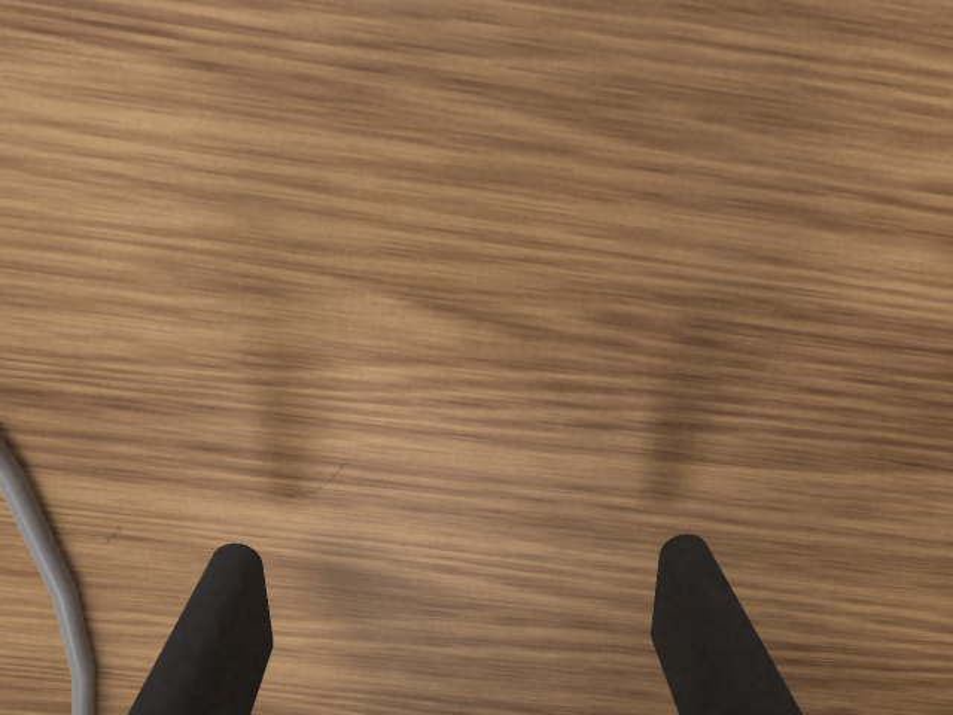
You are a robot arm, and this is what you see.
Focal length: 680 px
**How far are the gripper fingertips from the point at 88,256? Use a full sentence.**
Right now, the point at 88,256 is 3.2 in from the gripper tips.

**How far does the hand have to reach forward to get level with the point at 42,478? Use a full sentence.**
The forward distance from the fingertips along the approach axis to the point at 42,478 is 0.9 in.

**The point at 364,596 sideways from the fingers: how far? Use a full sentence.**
The side-to-side move that centers the gripper on the point at 364,596 is 0.8 in to the left.

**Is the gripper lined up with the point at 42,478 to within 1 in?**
no

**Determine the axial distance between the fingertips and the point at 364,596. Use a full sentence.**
Projected onto the approach axis, the distance from the fingertips to the point at 364,596 comes to 0.9 in.

